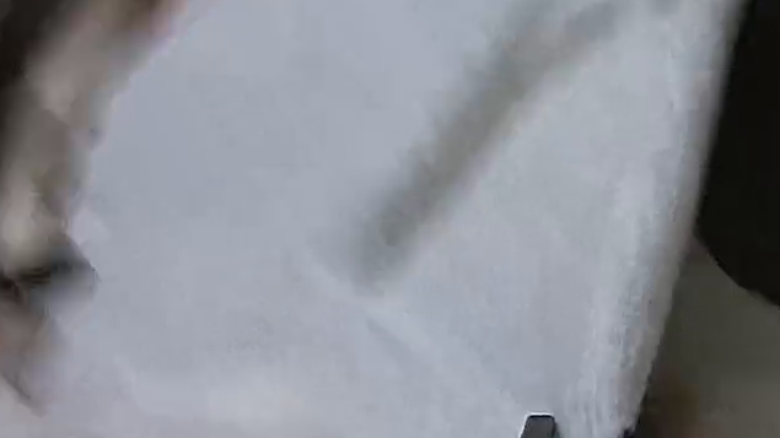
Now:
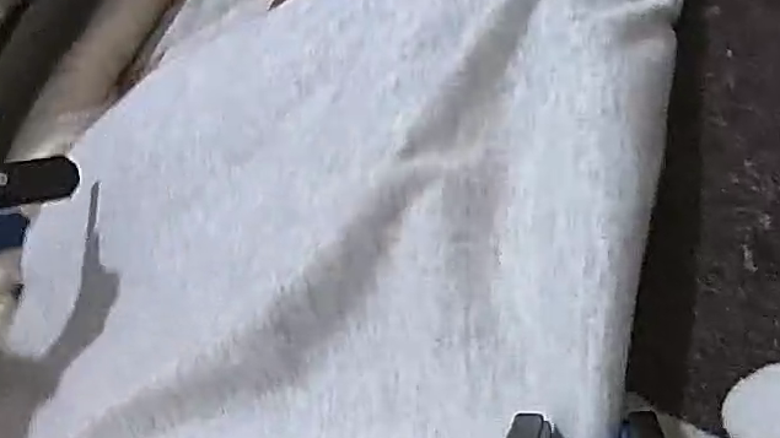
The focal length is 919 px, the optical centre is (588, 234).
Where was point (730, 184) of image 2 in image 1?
out of view
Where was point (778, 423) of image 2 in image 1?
out of view
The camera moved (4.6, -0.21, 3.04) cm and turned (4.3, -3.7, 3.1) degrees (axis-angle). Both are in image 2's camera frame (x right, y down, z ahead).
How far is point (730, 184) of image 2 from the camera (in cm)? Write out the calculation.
Same point in image 1: out of view, so can't triangulate
Estimated depth ≈ 18.8 cm
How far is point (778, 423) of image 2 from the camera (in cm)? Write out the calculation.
Same point in image 1: out of view, so can't triangulate
Estimated depth ≈ 15.2 cm
